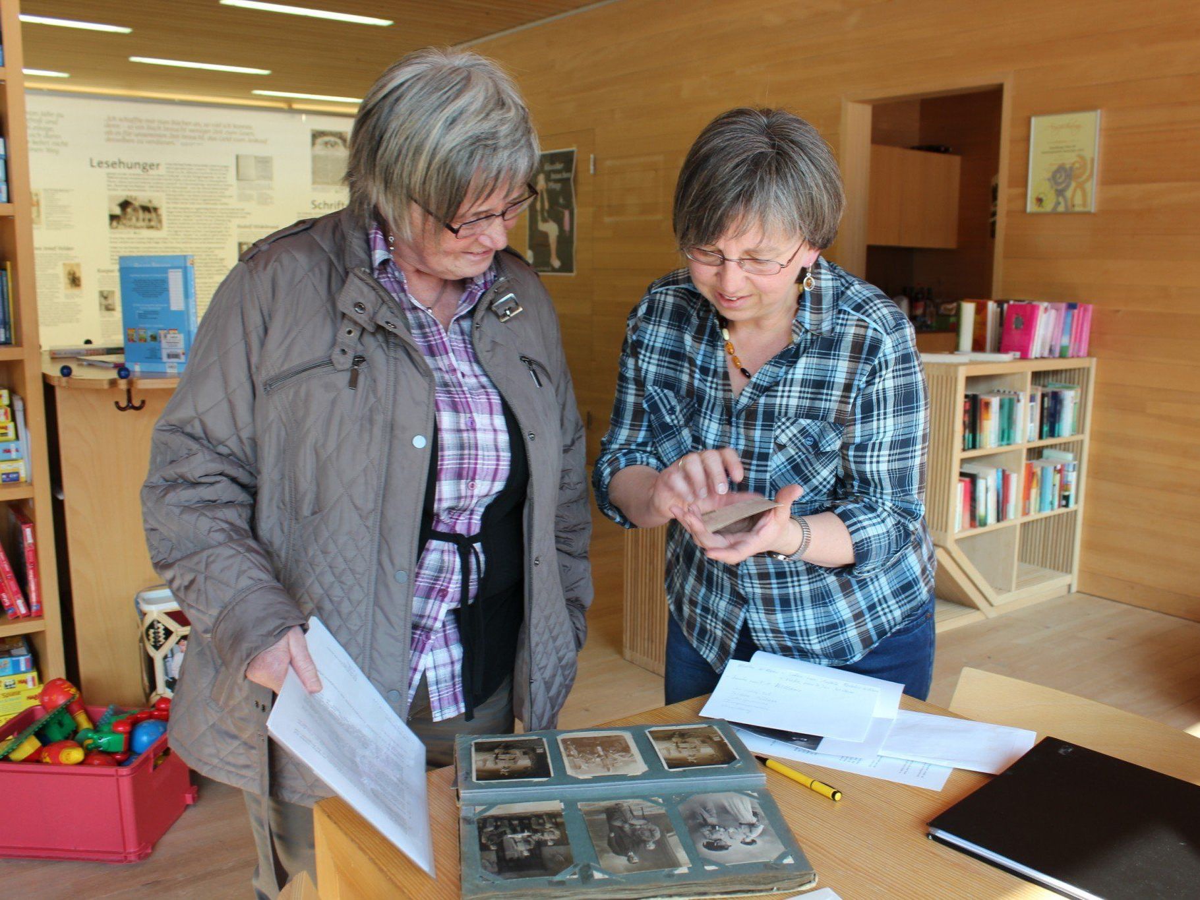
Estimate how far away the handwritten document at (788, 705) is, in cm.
141.5
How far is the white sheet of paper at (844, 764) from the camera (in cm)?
128.4
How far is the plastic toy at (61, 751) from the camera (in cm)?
253.9
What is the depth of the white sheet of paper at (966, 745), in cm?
133.1
